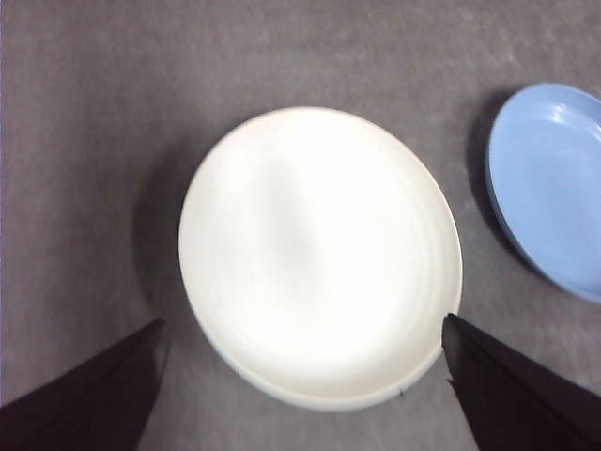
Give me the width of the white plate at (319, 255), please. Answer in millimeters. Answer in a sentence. That'd be about 203 millimetres.
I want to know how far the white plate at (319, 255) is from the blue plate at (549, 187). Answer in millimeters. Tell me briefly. Around 236 millimetres.
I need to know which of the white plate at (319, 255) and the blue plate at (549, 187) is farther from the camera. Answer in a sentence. The blue plate is the more distant one.
